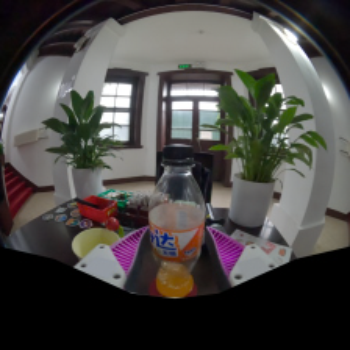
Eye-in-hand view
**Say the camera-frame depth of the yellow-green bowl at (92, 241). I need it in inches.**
8.1

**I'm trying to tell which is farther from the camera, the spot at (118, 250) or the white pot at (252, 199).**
white pot at (252, 199)

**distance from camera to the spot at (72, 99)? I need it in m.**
0.411

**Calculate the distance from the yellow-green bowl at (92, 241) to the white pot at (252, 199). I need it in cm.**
43.6

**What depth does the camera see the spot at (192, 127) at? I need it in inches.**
134.0

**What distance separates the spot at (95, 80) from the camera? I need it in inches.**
41.8

